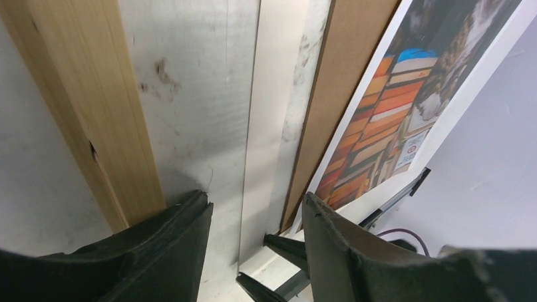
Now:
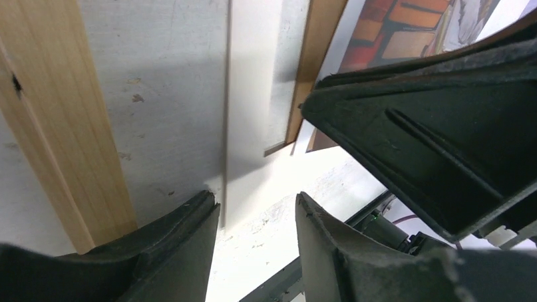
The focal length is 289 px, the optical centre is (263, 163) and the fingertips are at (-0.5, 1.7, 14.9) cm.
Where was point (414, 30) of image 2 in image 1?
[376, 142]
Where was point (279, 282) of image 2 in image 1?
[283, 289]
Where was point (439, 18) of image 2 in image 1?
[399, 125]
